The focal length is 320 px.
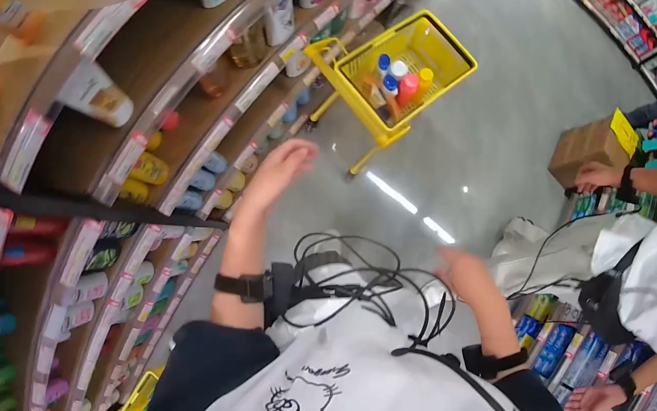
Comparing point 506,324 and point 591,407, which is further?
point 591,407

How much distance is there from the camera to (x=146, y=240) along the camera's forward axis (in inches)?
27.86

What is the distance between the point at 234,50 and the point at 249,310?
56.7 cm

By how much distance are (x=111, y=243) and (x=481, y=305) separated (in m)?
0.768

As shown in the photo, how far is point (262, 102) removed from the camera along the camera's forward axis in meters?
0.969

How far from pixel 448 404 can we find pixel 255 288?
0.856 feet

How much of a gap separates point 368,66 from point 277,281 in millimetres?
820

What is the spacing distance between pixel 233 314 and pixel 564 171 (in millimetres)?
1621

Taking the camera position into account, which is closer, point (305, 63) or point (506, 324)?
point (506, 324)

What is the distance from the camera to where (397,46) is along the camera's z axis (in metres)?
1.004

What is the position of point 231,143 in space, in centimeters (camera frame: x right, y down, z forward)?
(-30.9, -19.1, 96.2)

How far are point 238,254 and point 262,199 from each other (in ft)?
0.239

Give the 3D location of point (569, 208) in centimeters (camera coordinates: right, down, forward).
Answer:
(136.1, 2.7, 143.1)

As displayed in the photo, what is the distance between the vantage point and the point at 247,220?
14.92 inches

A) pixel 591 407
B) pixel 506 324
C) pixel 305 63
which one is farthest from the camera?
pixel 305 63

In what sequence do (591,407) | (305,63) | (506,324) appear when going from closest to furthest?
(506,324)
(591,407)
(305,63)

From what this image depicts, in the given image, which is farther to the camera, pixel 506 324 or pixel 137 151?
pixel 137 151

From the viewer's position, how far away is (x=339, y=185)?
1.390 m

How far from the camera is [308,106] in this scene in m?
1.317

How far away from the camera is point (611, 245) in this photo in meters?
0.466

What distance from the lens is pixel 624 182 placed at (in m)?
0.510

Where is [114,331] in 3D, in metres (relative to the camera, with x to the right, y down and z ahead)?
(-0.822, 0.471, 0.934)

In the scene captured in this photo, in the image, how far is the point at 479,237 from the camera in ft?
4.768
